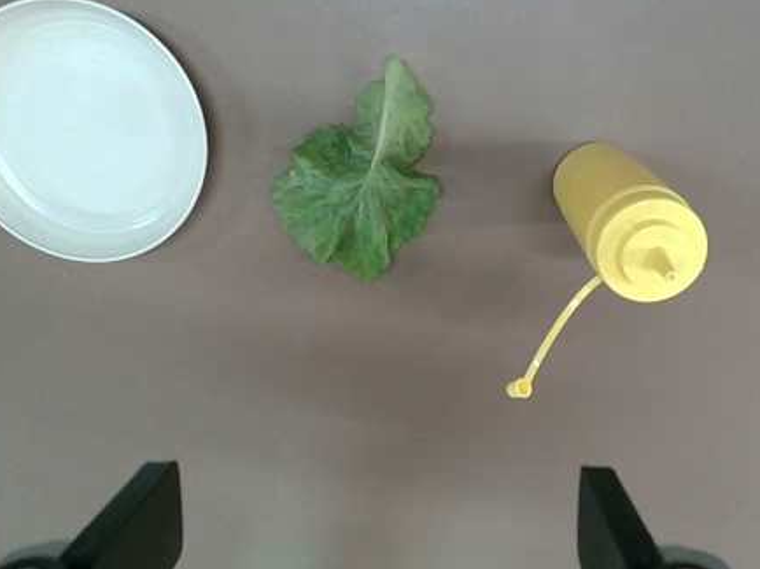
[request] Which way would a fan aimed from the lettuce leaf at the yellow squeeze bottle at pixel (x=629, y=221) push the air, left or right as seen by the camera?
1. right
2. left
[reply] 1. right
[request] If a tool sweeps the yellow squeeze bottle at pixel (x=629, y=221) leftward in the camera image, does the yellow squeeze bottle at pixel (x=629, y=221) get closer to the lettuce leaf?
1. no
2. yes
[reply] 2. yes
